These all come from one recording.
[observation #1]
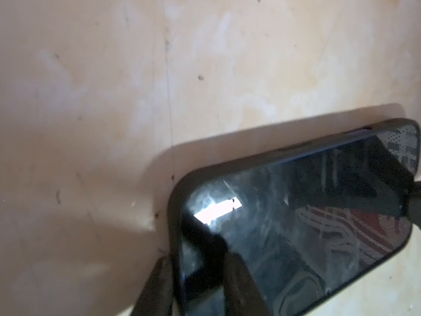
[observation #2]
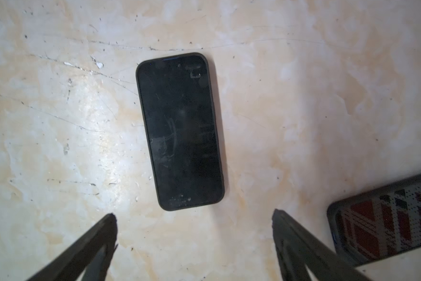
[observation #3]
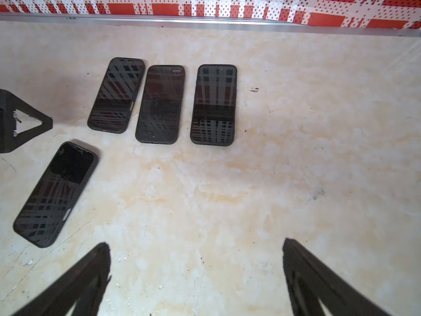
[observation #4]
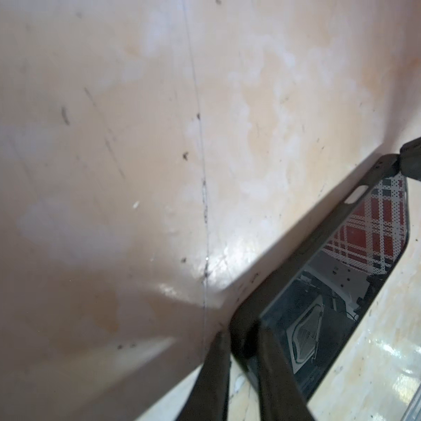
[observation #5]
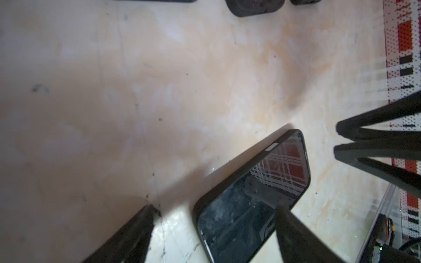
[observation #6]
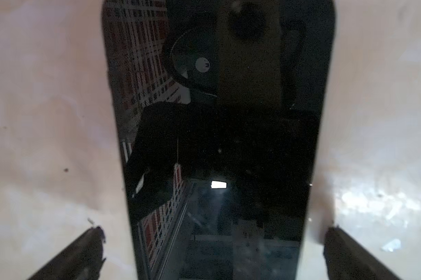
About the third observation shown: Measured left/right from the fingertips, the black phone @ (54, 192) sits 0.229 meters to the left.
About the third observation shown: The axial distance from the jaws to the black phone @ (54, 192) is 0.173 meters.
